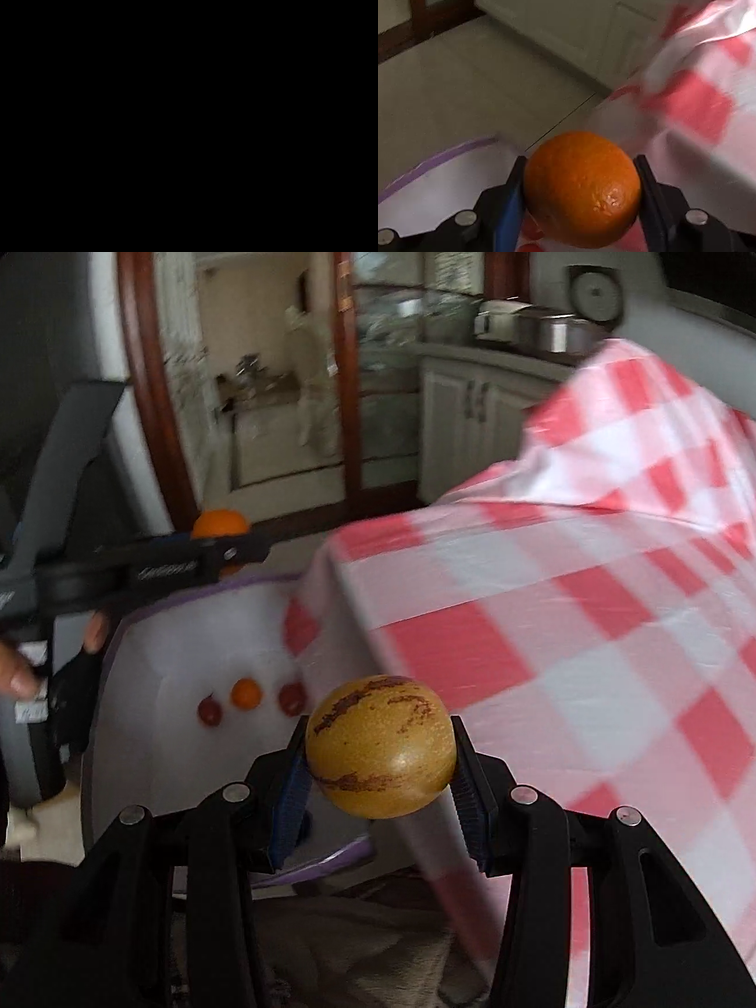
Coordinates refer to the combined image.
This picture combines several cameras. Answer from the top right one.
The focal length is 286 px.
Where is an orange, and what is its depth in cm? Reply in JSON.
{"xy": [581, 189], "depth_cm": 8.8}
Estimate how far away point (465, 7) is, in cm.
137.1
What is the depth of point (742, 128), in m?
0.166
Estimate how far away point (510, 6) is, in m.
1.178
